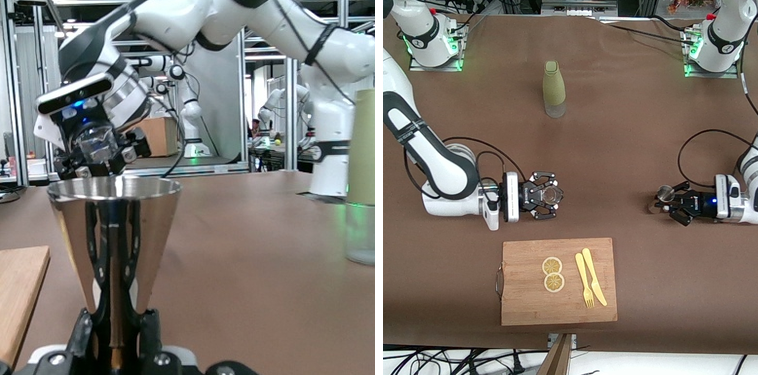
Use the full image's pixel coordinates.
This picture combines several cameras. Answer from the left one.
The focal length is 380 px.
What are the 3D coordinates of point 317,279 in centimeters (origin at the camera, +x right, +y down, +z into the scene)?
(16.1, 11.5, 49.4)

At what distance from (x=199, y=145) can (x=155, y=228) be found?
112.21 inches

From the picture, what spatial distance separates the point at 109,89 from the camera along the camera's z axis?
43.1cm

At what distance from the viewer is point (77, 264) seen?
112mm

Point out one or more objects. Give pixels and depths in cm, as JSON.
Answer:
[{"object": "jigger", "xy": [113, 243], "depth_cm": 10.6}]

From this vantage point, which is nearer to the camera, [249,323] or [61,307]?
[249,323]

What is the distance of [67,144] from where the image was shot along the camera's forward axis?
434mm

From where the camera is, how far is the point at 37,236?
0.74 meters

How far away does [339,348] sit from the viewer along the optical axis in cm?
33.9

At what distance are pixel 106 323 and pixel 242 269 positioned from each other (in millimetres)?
433

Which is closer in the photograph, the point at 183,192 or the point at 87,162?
the point at 87,162

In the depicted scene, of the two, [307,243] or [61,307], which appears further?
[307,243]

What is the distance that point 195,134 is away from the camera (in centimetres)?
295.4

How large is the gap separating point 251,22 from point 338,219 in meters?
0.44

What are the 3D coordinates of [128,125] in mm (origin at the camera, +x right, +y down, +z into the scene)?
(-81, -84, 505)

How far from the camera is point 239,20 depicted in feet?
2.49

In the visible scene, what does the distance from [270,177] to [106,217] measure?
151.2 centimetres

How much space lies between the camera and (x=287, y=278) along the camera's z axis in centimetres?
49.9
